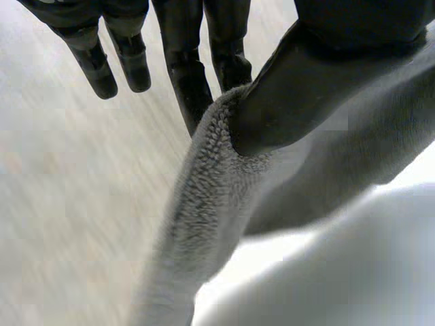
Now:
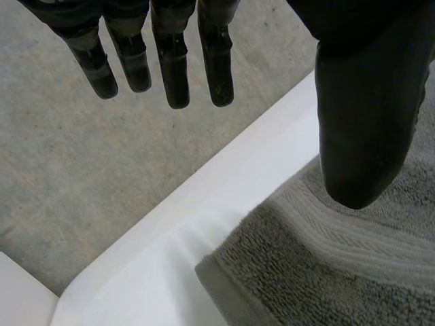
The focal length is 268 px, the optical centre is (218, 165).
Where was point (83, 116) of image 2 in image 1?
[67, 266]
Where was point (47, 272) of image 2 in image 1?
out of view
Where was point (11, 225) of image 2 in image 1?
out of view
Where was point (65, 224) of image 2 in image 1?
out of view
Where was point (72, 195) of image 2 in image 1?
out of view
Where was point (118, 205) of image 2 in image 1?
out of view
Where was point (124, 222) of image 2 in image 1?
out of view
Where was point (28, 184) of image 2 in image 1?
out of view
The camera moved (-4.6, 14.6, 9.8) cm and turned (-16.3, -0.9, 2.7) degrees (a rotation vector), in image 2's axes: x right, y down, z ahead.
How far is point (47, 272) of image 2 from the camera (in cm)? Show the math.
Same point in image 1: out of view, so can't triangulate
Estimated depth ≈ 47.4 cm
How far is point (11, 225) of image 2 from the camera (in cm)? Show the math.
Same point in image 1: out of view, so can't triangulate
Estimated depth ≈ 44.8 cm
